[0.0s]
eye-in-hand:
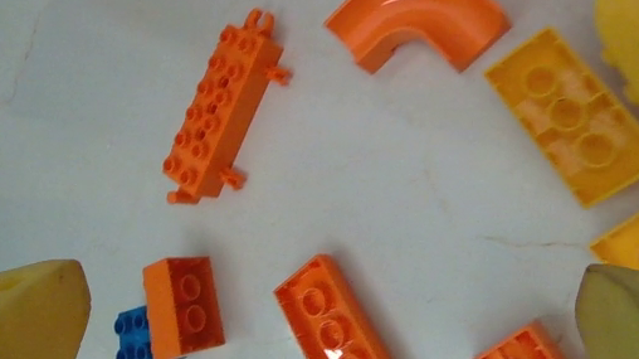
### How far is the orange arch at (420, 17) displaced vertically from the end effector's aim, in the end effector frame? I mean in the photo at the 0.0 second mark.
up: 0.7 cm

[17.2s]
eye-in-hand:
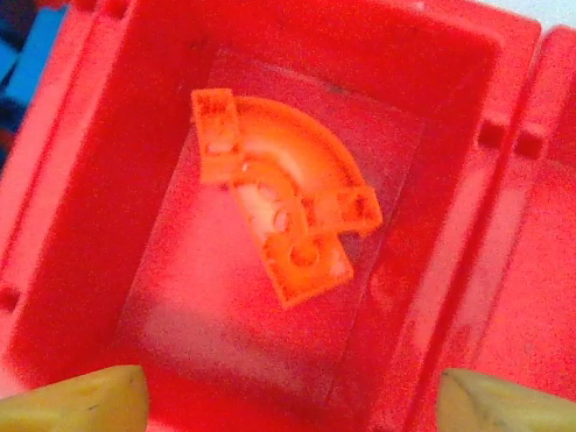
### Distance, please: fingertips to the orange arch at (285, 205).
roughly 9.5 cm

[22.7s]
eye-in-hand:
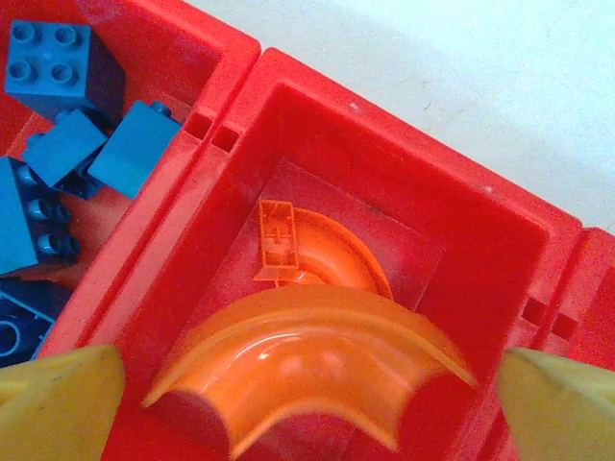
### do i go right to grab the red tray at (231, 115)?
no

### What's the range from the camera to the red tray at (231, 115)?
roughly 11.7 cm

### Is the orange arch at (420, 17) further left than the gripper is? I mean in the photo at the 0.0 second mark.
no

